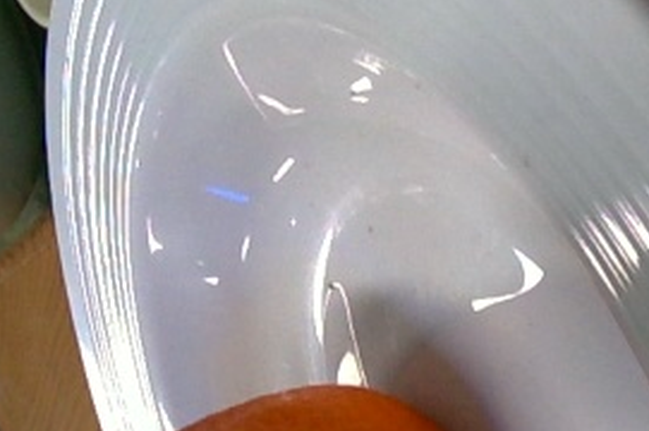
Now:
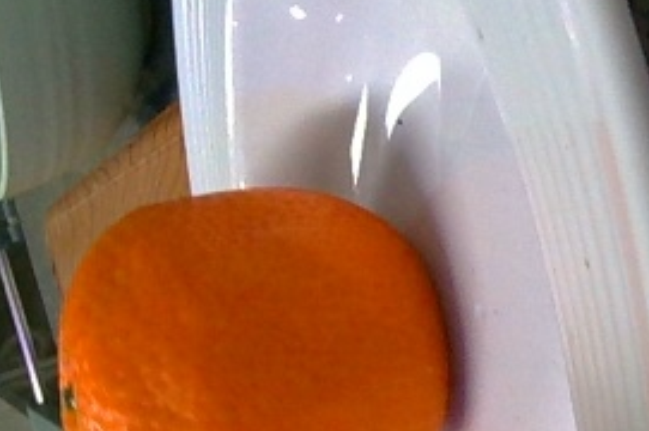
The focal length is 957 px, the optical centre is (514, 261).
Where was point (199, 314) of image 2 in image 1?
moved
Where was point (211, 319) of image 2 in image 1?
moved
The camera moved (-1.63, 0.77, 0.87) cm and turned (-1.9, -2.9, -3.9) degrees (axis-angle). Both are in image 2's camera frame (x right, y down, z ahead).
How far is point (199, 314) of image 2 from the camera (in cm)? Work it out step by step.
In image 1: it moved, so can't triangulate
Depth by eye ≈ 14.7 cm
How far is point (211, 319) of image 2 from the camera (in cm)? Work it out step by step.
In image 1: it moved, so can't triangulate
Depth by eye ≈ 14.7 cm
